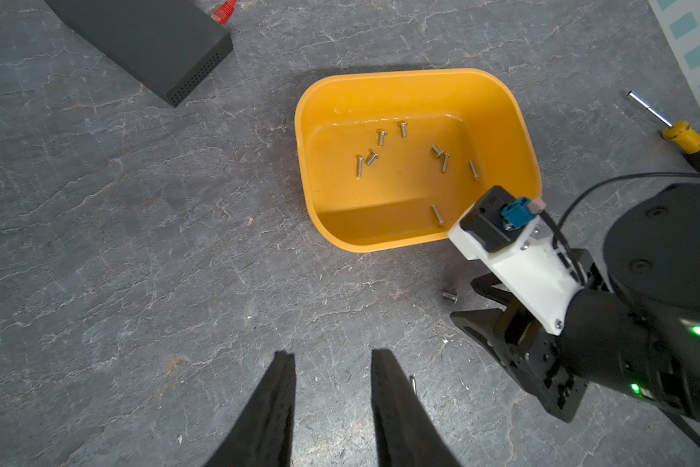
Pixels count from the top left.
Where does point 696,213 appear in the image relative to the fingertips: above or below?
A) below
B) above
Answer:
B)
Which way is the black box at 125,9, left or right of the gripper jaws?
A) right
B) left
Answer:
B)
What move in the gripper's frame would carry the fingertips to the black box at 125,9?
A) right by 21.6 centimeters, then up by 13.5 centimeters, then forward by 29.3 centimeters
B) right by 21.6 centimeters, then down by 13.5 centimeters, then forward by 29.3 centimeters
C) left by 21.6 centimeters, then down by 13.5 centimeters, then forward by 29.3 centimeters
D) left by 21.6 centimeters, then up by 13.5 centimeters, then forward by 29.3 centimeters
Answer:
D)
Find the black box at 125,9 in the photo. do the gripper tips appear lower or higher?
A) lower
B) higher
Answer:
A)
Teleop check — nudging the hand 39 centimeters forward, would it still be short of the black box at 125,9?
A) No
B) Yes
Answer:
A)
